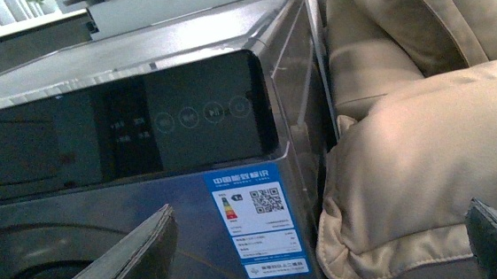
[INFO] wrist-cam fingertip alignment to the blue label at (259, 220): 3.1 cm to the left, 16.5 cm down
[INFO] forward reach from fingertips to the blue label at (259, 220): 16.7 cm
